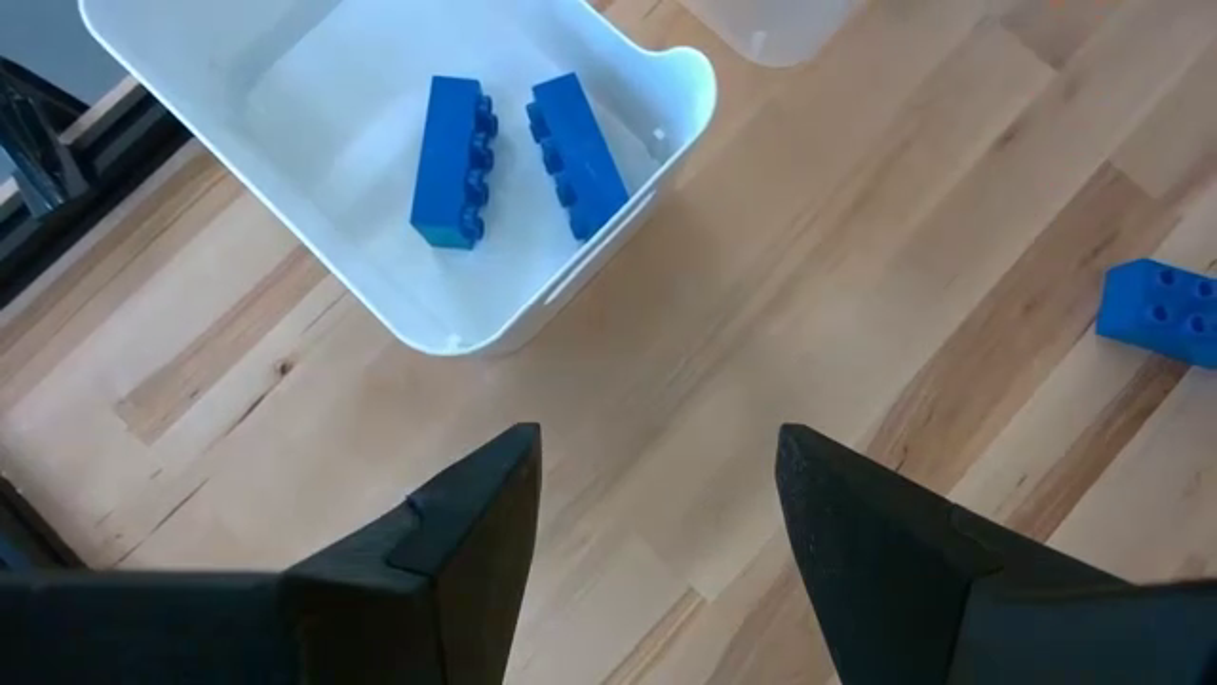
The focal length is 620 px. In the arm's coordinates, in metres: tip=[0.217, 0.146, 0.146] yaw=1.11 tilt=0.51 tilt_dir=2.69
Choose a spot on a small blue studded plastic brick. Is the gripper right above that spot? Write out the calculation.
Small blue studded plastic brick: at (1160, 297)
Spot straight below the gripper: (639, 453)
Offset right in the image ~ 0.219 m
Offset up in the image ~ 0.063 m
Image right, in the arm's axes = (cos(yaw), sin(yaw)) = (cos(1.11), sin(1.11)) = (0.445, 0.896)
Image up, in the arm's axes = (-sin(yaw), cos(yaw)) = (-0.896, 0.445)
Move = offset right * image right + offset up * image up = 0.219 * (0.445, 0.896) + 0.063 * (-0.896, 0.445) = (0.041, 0.224) m
Target = tip + move = (0.217, 0.146) + (0.041, 0.224) = (0.258, 0.370) m
Distance to move = sqrt(0.041**2 + 0.224**2) = 0.228 m
Lined up (within 0.02 m)? 0.228 >= 0.02, so no
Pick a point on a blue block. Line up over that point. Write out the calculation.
Blue block: at (577, 155)
Spot straight below the gripper: (639, 453)
Offset right in the image ~ -0.026 m
Offset up in the image ~ 0.119 m
Image right, in the arm's axes = (cos(yaw), sin(yaw)) = (cos(1.11), sin(1.11)) = (0.445, 0.896)
Image up, in the arm's axes = (-sin(yaw), cos(yaw)) = (-0.896, 0.445)
Move = offset right * image right + offset up * image up = -0.026 * (0.445, 0.896) + 0.119 * (-0.896, 0.445) = (-0.118, 0.030) m
Target = tip + move = (0.217, 0.146) + (-0.118, 0.030) = (0.099, 0.176) m
Distance to move = sqrt((-0.118)**2 + 0.030**2) = 0.122 m
Already lined up (within 0.02 m)? 0.122 >= 0.02, so no
